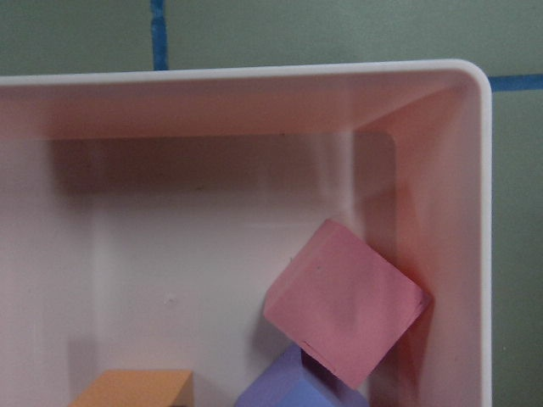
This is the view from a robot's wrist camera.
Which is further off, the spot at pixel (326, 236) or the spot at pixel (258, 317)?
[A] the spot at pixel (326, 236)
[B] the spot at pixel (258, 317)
[B]
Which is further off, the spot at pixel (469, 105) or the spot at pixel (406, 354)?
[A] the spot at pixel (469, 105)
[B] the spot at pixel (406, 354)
[B]
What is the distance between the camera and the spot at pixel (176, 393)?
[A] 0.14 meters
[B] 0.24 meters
[B]
